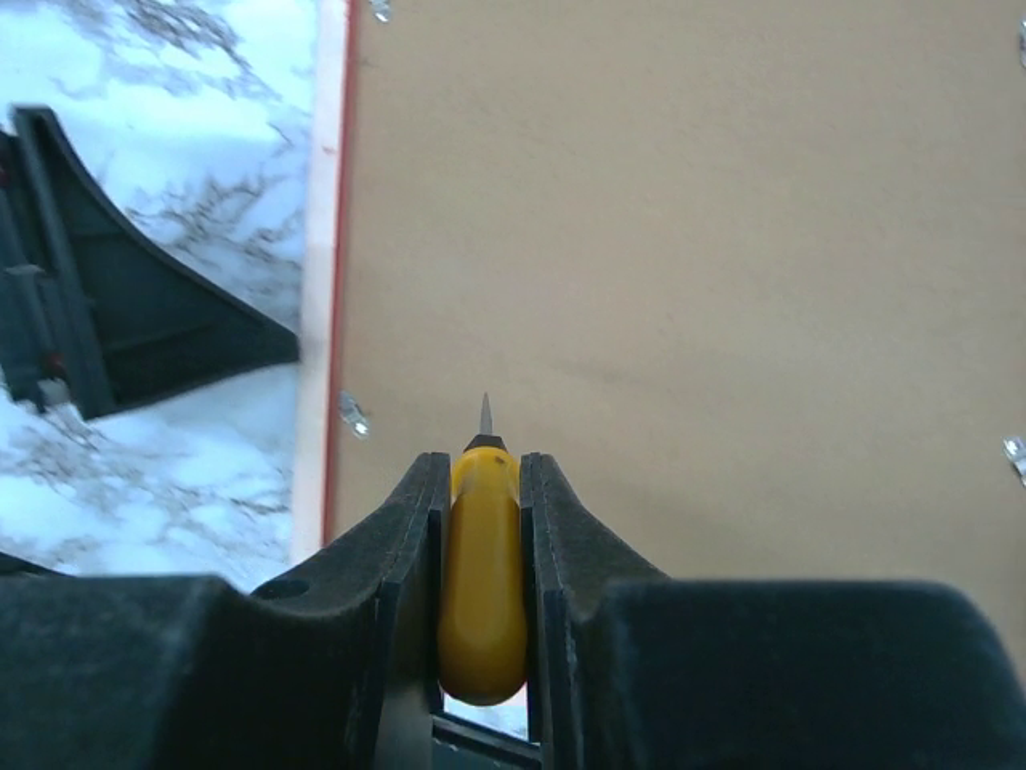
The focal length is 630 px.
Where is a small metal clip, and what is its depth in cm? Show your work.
Location: (355, 416)
Edges: (340, 393), (365, 437)
Span in the image = √((365 − 340)² + (437 − 393)²) = 51 px
Physical span ≈ 2.5 cm
Depth = focal length × physical span / span in the image = 630 × 2.5 / 51 = 30.9 cm
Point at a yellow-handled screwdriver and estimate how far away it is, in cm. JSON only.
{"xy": [483, 562], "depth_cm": 10.9}
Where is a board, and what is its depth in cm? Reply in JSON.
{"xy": [722, 241], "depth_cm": 27.3}
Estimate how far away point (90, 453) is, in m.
0.334
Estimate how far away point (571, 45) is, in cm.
28.5
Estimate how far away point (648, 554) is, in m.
0.282
